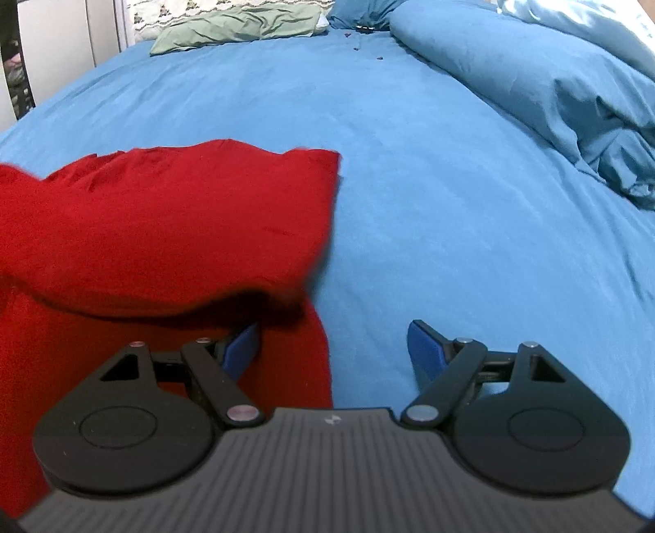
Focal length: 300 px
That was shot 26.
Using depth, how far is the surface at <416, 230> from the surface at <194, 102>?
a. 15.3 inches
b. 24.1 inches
a
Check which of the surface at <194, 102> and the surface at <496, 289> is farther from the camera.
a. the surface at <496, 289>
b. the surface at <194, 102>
b
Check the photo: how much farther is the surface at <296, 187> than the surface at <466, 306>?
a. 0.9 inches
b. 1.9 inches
b
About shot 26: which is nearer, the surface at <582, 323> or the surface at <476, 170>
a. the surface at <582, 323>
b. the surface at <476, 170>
a
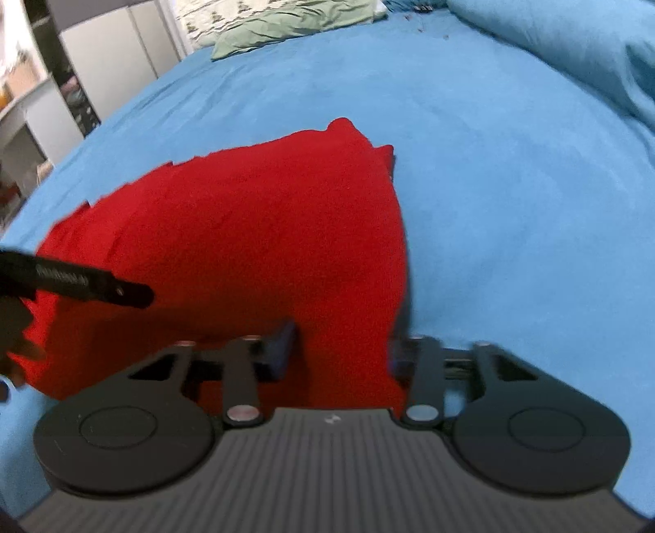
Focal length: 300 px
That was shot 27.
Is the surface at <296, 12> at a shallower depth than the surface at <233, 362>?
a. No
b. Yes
a
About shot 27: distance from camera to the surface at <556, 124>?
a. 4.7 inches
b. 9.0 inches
b
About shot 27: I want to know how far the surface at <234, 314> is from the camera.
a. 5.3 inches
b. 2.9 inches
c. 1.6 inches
a
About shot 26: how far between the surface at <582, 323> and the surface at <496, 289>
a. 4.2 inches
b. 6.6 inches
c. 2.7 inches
c
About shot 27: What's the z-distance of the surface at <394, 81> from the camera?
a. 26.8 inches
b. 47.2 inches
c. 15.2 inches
c
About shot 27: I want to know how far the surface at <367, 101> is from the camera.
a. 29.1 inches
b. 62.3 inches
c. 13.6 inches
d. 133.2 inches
c
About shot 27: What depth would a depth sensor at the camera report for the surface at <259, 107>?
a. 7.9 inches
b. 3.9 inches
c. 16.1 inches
c
